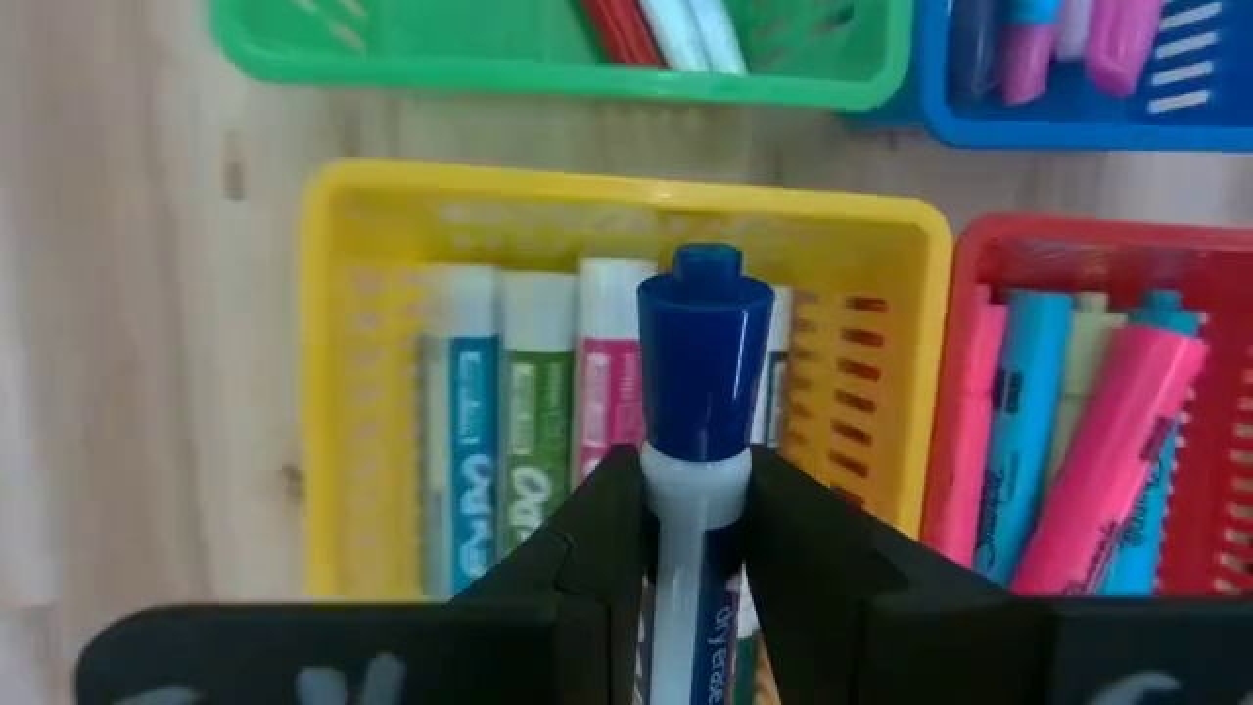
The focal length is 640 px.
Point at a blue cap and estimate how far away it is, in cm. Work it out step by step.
Pixel: (707, 304)
Opposite edges: (705, 245), (705, 461)
Size in pixels = 461 - 245 = 216 px
Real size ≈ 2.8 cm
Depth = focal length * real size / size in pixels = 640 * 2.8 / 216 = 8.3 cm
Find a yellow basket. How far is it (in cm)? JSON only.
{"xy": [398, 214], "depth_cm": 11.4}
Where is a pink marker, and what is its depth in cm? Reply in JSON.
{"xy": [1156, 359], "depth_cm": 15.5}
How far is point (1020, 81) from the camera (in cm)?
15.5
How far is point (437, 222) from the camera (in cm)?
12.1
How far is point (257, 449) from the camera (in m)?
0.153
